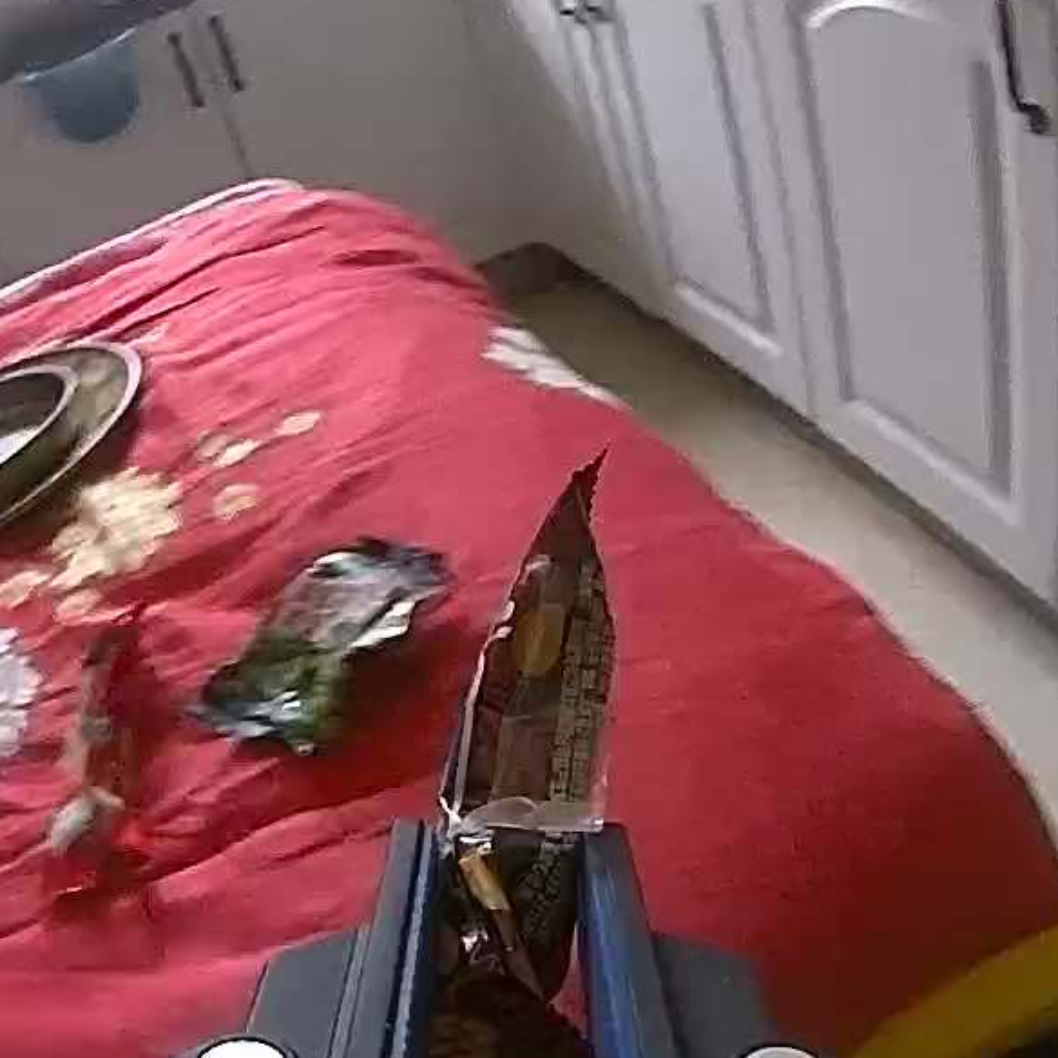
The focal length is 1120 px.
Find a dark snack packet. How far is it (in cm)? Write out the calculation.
Location: (350, 600)
Edges: (249, 736), (394, 544)
Span in pixels = sqrt((394 - 249)^2 + (736 - 544)^2) = 241 px
Real span ≈ 7.1 cm
Depth = focal length * real span / span in pixels = 1120 * 7.1 / 241 = 33.0 cm
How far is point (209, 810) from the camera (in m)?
0.290
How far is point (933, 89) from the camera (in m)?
0.743
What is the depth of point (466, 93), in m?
1.664
